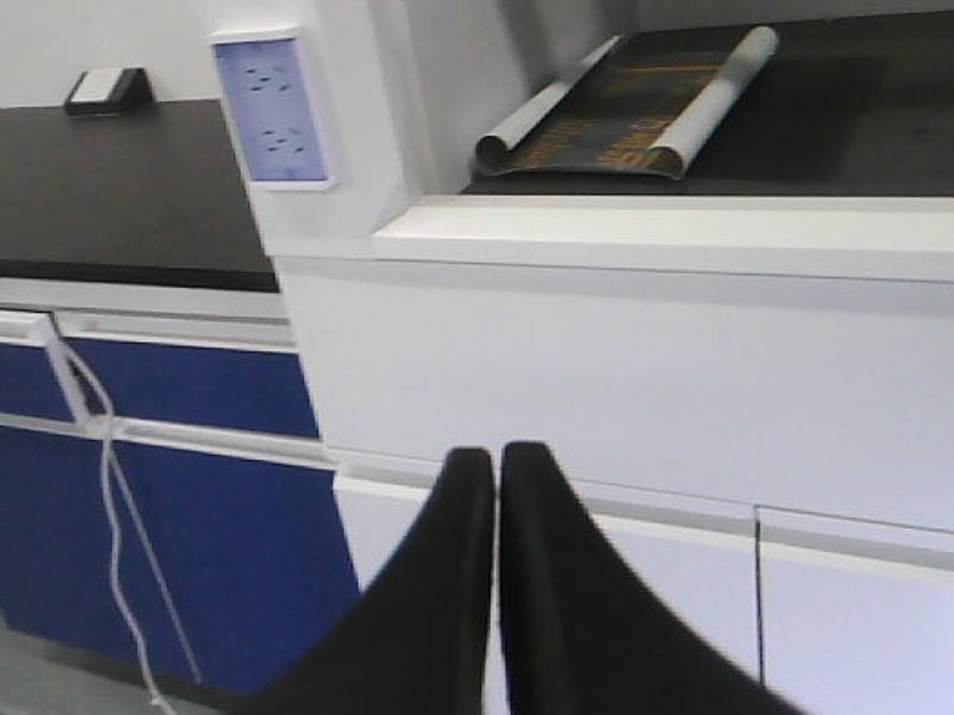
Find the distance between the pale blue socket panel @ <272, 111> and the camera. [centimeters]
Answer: About 57.7 centimeters.
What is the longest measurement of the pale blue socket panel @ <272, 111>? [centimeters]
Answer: About 9.5 centimeters.
